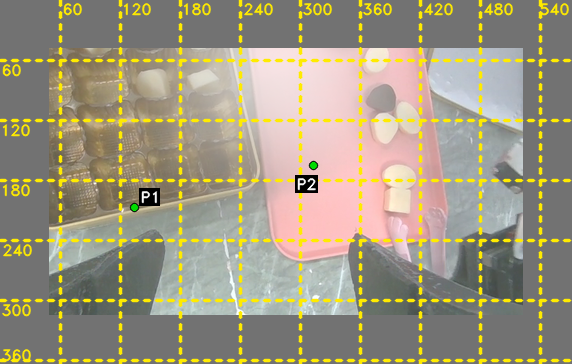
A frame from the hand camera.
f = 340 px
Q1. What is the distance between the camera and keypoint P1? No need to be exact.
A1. 26 centimetres.

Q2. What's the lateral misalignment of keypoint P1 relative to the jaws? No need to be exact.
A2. 10 centimetres left.

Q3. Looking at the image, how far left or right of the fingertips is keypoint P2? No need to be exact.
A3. 5 centimetres right.

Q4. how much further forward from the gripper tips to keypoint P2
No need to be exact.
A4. 18 centimetres.

